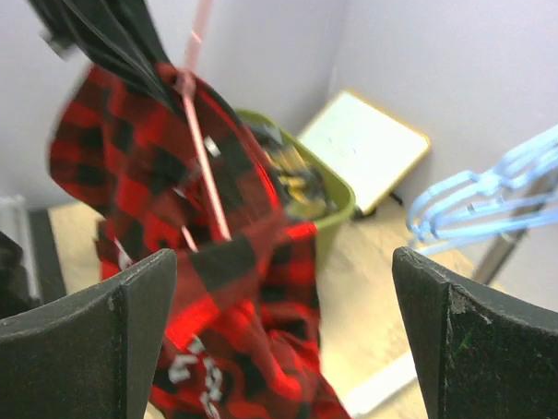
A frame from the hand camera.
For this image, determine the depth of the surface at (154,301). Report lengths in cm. 12.4 cm.
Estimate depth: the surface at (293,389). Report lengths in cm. 26.9 cm.
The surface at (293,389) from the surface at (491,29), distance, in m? 0.650 m.
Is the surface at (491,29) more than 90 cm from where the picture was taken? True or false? False.
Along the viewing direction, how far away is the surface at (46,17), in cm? 25.0 cm.
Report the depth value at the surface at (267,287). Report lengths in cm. 34.3 cm.
